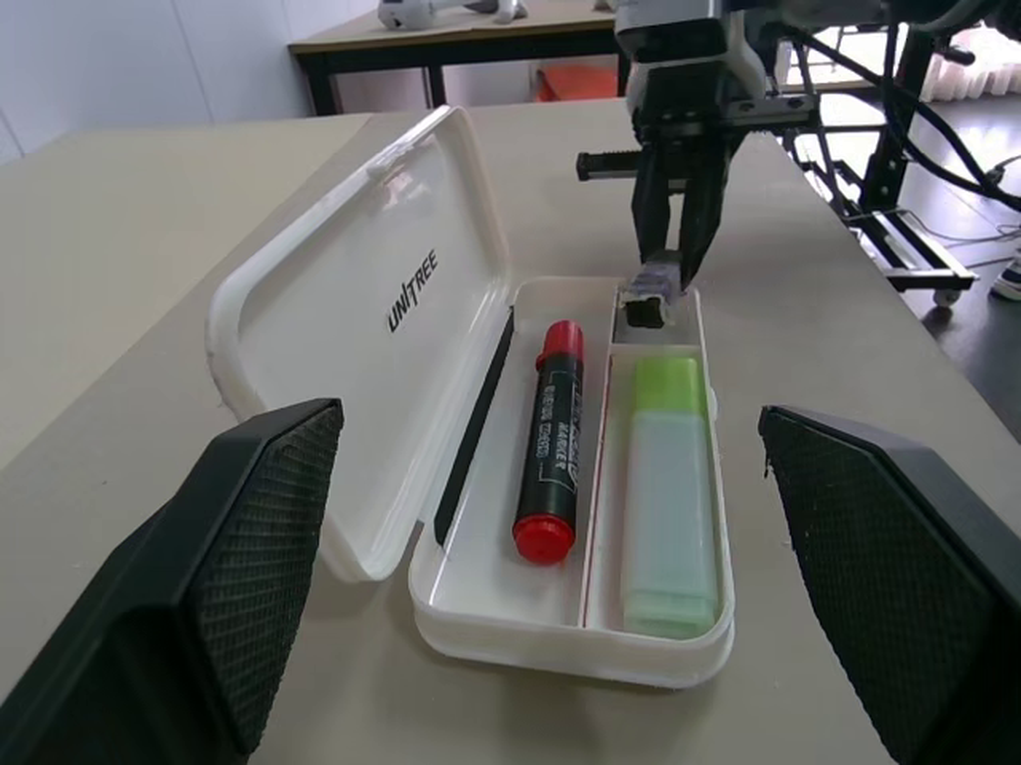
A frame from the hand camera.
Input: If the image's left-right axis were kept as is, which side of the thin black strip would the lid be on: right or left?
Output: right
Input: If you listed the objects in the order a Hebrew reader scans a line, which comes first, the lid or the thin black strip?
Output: the lid
